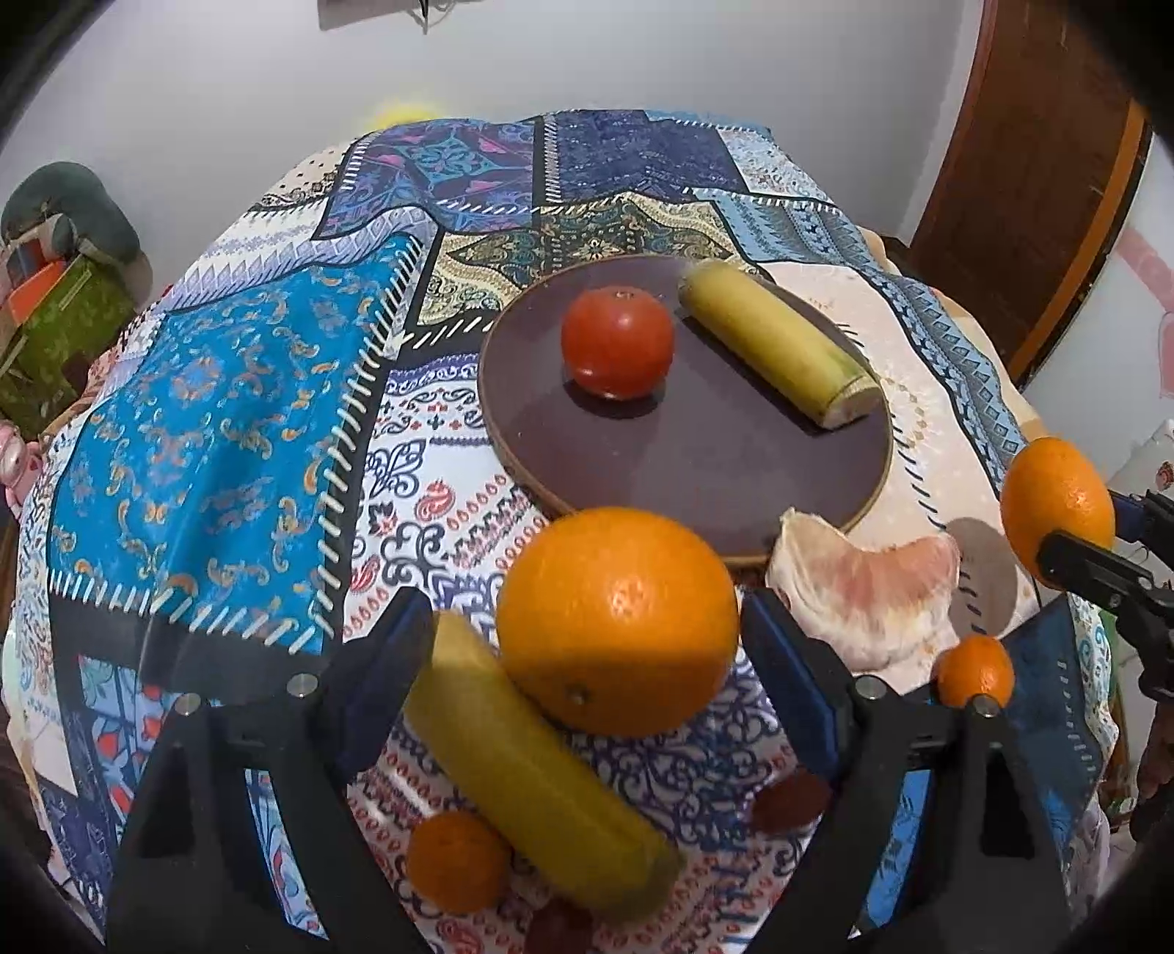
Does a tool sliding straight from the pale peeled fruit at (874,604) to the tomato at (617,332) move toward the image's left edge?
yes
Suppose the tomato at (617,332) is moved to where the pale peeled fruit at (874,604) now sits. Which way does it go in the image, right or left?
right
